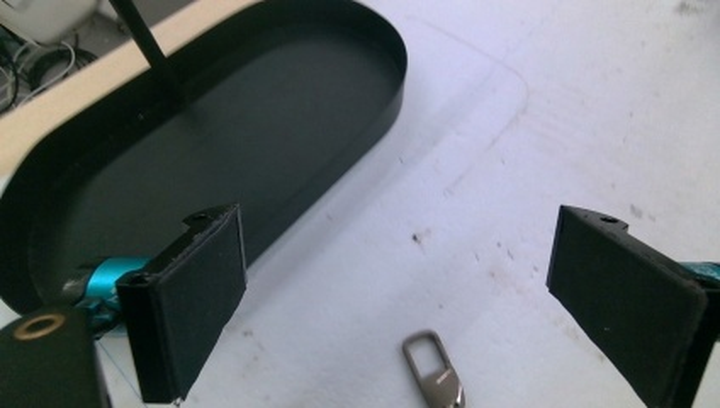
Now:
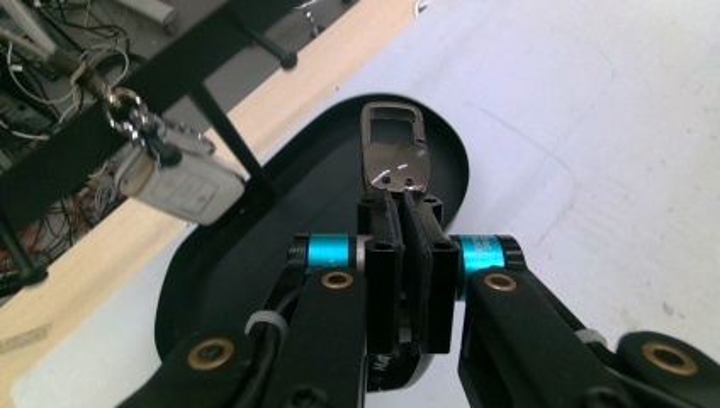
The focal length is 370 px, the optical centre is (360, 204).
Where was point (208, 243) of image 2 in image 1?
[92, 148]
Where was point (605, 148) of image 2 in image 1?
[558, 58]
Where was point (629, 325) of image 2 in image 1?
hidden
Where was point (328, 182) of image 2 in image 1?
[248, 88]
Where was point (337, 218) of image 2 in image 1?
[255, 124]
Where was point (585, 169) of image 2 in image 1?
[537, 76]
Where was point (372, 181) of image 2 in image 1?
moved
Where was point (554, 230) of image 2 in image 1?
[506, 134]
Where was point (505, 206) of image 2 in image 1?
[450, 111]
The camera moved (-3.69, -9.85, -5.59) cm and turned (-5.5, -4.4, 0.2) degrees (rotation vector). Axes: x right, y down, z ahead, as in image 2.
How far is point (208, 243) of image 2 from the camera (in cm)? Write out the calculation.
Same point in image 1: (92, 148)
Lens distortion: small
Without the rotation = (92, 148) rotated by (5.5, 4.4, -0.2) degrees = (128, 116)
Disparity in y = 116 - 243 = -127 px
Pixels from centre = 116 - 204 = -88 px
Depth = (focal length * move down - pixels from centre * move ahead) / disparity = (370 * (-9.85) - (-88) * (-5.59)) / (-127) = (-3644.5 - 491.92) / (-127) = -4136.42 / (-127) = 32.6 cm
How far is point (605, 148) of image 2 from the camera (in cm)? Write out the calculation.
Same point in image 1: (558, 58)
Lens distortion: small
Without the rotation = (558, 58) rotated by (5.5, 4.4, -0.2) degrees = (606, 6)
Disparity in y = 6 - 148 = -142 px
Pixels from centre = 6 - 204 = -198 px
Depth = (focal length * move down - pixels from centre * move ahead) / disparity = (370 * (-9.85) - (-198) * (-5.59)) / (-142) = (-3644.5 - 1106.82) / (-142) = -4751.32 / (-142) = 33.5 cm
